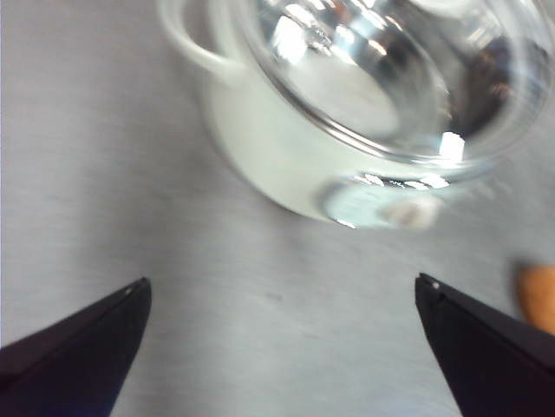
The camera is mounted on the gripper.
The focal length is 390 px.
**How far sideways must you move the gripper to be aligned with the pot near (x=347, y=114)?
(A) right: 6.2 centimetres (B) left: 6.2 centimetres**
A

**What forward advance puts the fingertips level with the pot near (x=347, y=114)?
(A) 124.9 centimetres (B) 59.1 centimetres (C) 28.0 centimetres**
C

